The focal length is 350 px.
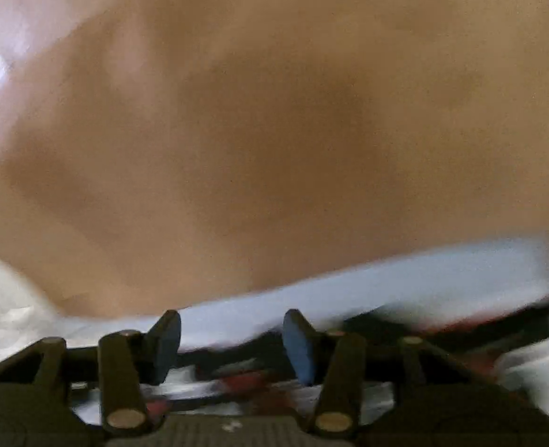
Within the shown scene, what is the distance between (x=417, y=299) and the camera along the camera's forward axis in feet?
0.808

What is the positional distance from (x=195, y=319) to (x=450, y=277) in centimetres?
25.6

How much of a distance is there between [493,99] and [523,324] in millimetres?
183

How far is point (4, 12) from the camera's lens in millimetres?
243

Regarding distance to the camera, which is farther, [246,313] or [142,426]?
[246,313]

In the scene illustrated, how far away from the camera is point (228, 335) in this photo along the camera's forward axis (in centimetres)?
31.4

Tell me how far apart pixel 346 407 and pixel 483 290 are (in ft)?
0.690

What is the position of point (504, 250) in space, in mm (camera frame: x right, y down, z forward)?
(183, 19, 230)

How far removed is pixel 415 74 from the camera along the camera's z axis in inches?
9.68

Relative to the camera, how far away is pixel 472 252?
249mm

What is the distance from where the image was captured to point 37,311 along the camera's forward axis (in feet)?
1.570

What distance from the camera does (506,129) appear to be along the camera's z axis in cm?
25.0

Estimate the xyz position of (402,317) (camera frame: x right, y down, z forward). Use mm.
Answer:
(97, 68, 242)

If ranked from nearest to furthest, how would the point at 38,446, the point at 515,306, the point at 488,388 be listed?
the point at 38,446 < the point at 488,388 < the point at 515,306

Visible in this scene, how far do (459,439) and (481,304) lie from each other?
199mm

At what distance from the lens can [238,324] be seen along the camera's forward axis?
1.054 ft

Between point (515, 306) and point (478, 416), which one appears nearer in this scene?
point (478, 416)

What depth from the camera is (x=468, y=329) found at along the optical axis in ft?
0.659

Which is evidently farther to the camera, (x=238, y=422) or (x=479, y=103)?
(x=479, y=103)

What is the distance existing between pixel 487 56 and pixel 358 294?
234mm

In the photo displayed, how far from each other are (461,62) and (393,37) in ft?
0.203

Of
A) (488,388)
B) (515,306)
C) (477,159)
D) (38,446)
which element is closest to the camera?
(38,446)

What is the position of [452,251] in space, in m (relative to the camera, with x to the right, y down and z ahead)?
(0.150, 0.022, 0.264)
